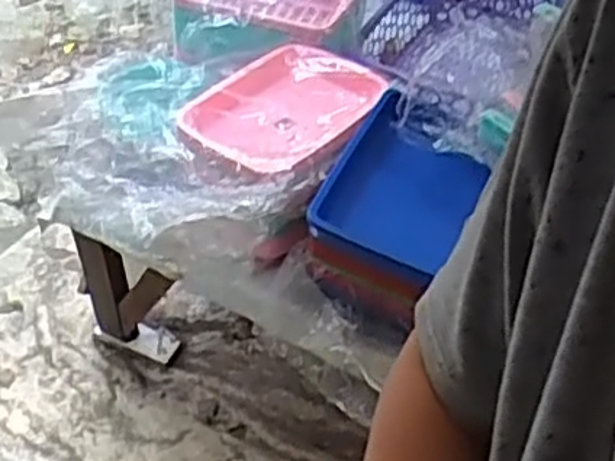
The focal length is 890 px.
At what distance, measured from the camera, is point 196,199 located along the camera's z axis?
1.22 m

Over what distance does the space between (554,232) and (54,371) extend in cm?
149.3

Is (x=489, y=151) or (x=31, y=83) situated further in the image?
(x=31, y=83)

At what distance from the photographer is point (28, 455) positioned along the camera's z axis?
1576 millimetres

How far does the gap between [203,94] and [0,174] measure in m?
0.89

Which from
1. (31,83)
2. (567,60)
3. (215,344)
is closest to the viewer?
(567,60)

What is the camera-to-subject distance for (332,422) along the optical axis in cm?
162.9

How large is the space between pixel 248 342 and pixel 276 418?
0.585 ft

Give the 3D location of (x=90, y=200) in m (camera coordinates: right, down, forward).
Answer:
(-0.322, -0.044, 1.300)

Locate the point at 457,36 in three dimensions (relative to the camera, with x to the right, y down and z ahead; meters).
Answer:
(0.289, -0.374, 1.733)

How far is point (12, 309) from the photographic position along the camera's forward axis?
1803mm

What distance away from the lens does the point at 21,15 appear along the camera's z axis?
8.151 feet

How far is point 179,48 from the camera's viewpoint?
142.6cm

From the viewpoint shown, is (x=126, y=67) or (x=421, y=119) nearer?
(x=421, y=119)

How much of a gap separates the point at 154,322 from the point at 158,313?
29 mm

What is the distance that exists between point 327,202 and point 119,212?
313 millimetres

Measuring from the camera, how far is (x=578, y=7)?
32.8 cm

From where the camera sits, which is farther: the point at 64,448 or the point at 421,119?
the point at 64,448

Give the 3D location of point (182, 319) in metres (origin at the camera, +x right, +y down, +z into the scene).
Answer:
(-0.257, 0.183, 1.804)

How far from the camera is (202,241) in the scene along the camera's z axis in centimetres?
126.4

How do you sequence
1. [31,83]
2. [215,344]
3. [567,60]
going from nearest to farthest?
[567,60] < [215,344] < [31,83]

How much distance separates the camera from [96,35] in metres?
2.46

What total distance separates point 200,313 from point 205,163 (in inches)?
25.17
